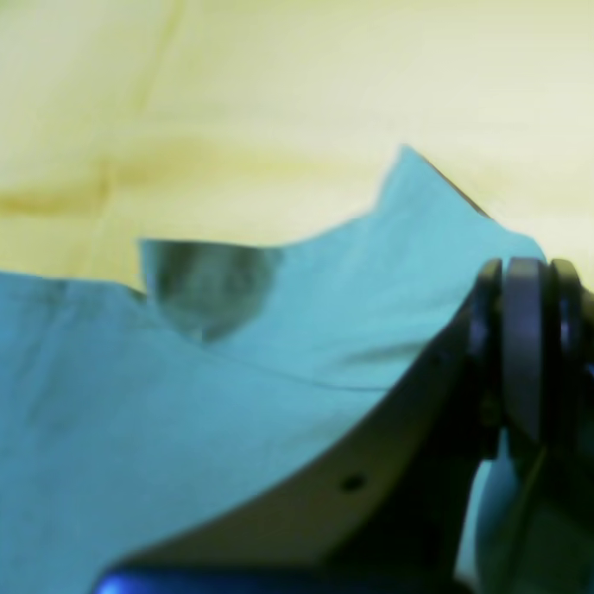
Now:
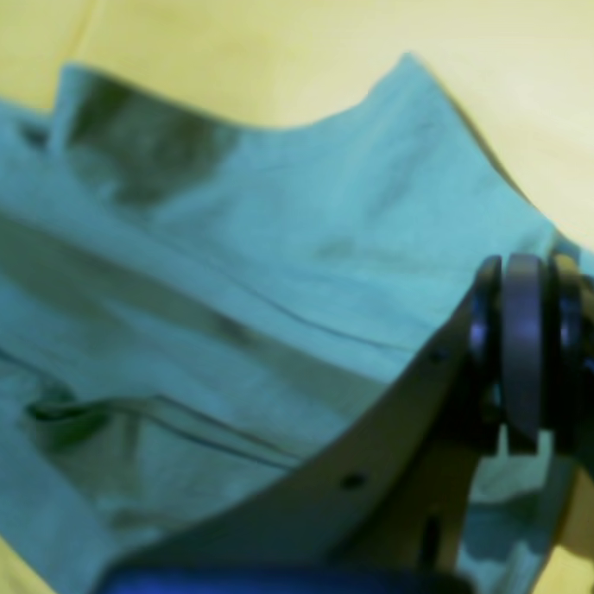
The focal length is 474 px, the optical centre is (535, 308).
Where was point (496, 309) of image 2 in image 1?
on the gripper
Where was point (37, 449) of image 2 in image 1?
out of view
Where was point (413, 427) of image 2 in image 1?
on the gripper
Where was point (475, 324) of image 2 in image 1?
on the gripper
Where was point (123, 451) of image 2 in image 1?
out of view
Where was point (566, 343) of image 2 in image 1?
on the gripper
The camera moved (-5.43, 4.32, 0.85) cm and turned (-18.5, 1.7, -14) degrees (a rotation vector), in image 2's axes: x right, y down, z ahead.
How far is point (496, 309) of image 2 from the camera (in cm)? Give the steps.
In image 1: it moves with the camera, so can't triangulate
Estimated depth: about 9.4 cm
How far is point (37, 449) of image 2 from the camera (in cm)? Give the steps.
In image 1: out of view, so can't triangulate
Estimated depth: about 17.2 cm
